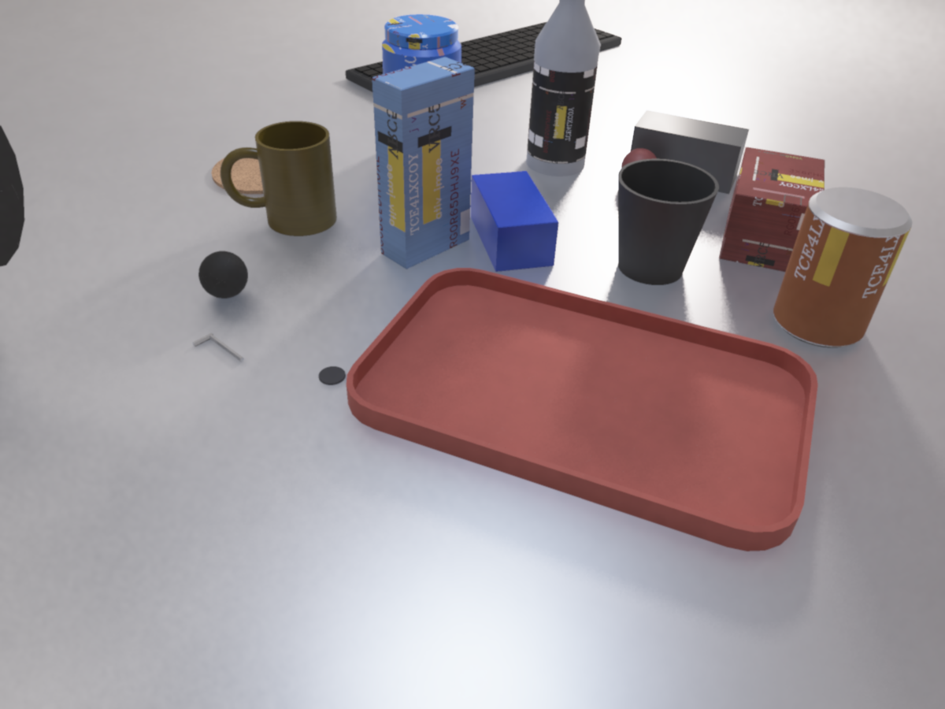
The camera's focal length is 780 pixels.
Check: the ball at (223, 274) nearer than 30 cm to camera?
Answer:
no
Distance of the block at (693, 143) relative to the can at (840, 265)? (in centimetres) Number only.
Answer:
29.2
Work out whether the block at (693, 143) or the point at (876, 366) is the more distant one.
Answer:
block at (693, 143)
